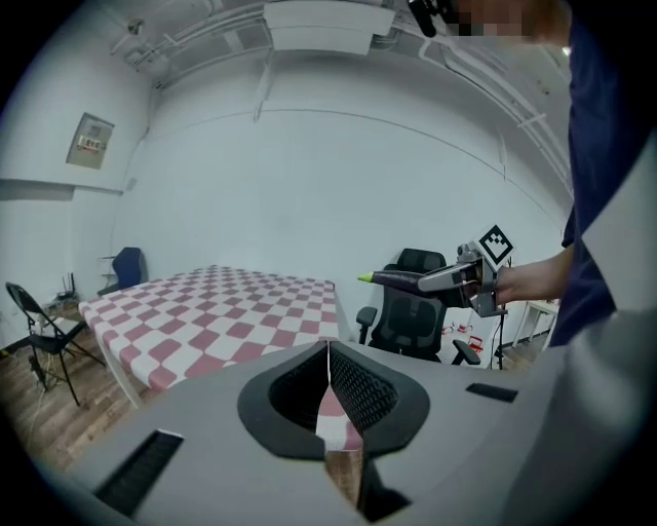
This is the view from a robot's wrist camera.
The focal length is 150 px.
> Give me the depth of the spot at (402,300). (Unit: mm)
Approximately 1006 millimetres.
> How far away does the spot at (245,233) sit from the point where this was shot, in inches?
That's 44 inches.
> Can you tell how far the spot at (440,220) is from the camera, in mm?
It's 1097 millimetres away.
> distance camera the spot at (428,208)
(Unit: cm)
The spot at (428,208) sits about 108 centimetres away.
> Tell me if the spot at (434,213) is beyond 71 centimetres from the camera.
yes
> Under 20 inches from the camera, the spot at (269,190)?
no
